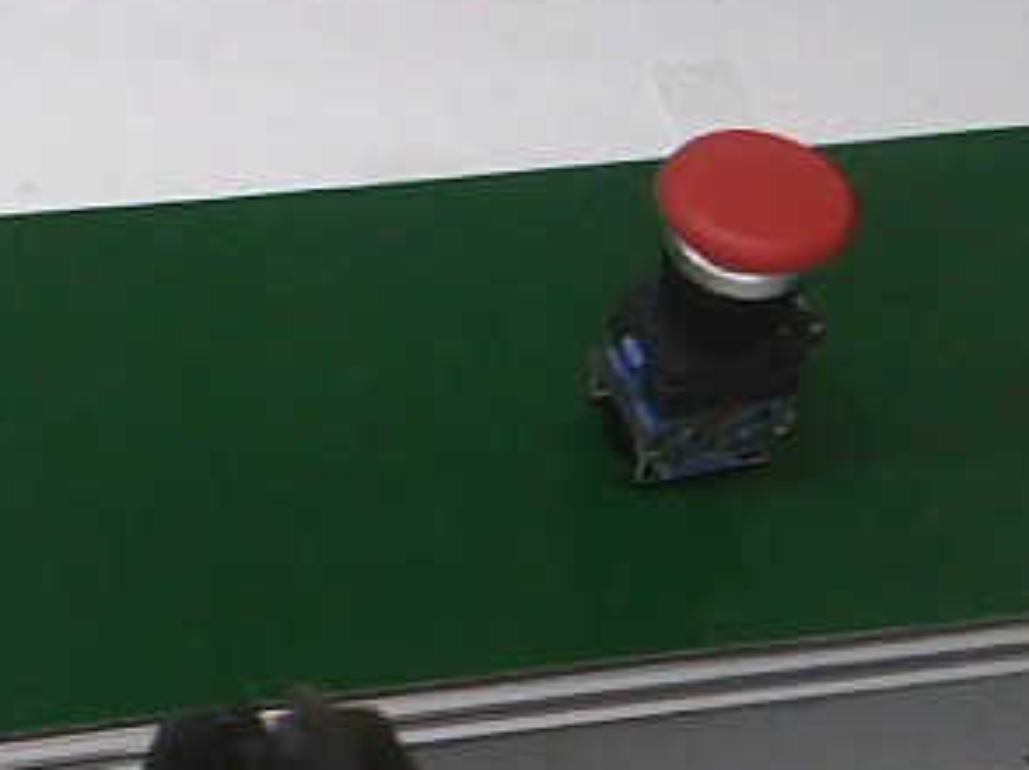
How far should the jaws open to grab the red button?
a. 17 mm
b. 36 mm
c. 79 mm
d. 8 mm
b.
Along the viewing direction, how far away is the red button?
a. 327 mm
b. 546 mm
a.
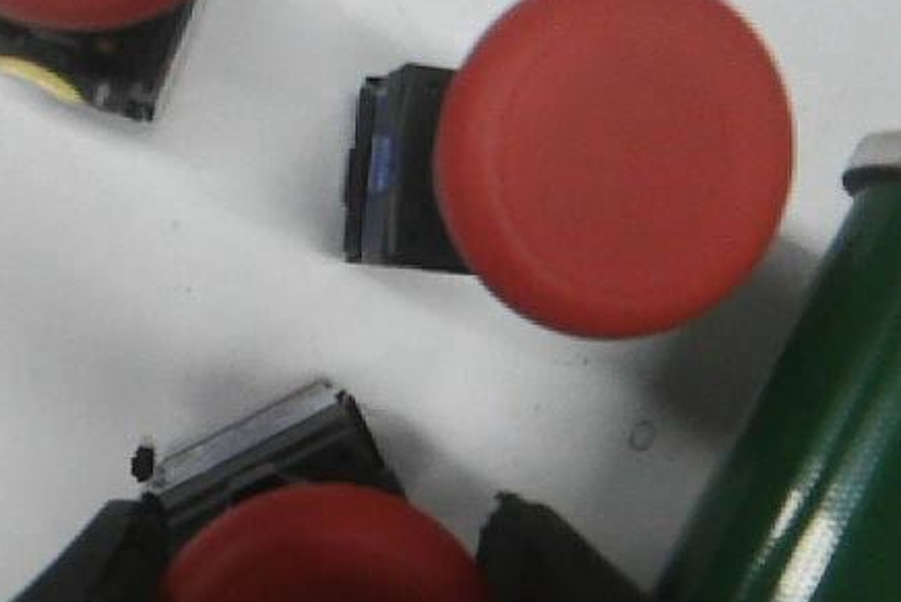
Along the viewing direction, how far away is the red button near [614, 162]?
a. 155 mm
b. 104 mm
b.
